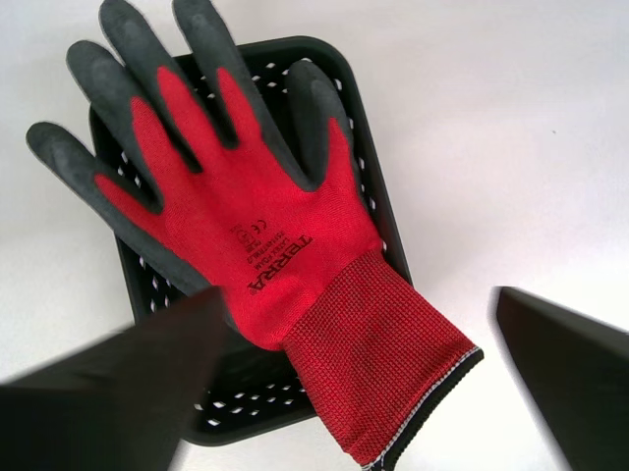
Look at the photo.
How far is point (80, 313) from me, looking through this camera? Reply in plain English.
It's roughly 9.2 inches from the lens.
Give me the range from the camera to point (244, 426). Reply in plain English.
Roughly 7.3 inches from the viewpoint.
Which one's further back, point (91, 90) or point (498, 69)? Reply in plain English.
It would be point (498, 69).
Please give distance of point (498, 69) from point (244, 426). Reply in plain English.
I'd say 12.0 inches.
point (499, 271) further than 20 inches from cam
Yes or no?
No.
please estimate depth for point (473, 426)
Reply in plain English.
Looks like 10.6 inches.
